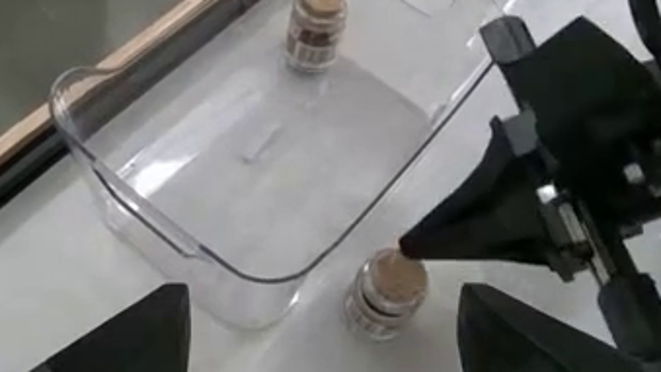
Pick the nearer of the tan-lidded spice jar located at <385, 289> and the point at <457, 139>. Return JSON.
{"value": "tan-lidded spice jar located at <385, 289>"}
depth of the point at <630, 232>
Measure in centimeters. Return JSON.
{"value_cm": 29.2}
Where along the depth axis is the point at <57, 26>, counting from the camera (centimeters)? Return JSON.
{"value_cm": 161.4}
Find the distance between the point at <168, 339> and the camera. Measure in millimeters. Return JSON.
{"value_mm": 85}
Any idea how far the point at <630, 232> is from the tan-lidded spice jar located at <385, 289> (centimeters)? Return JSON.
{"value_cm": 13.2}
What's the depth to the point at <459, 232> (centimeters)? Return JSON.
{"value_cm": 31.7}
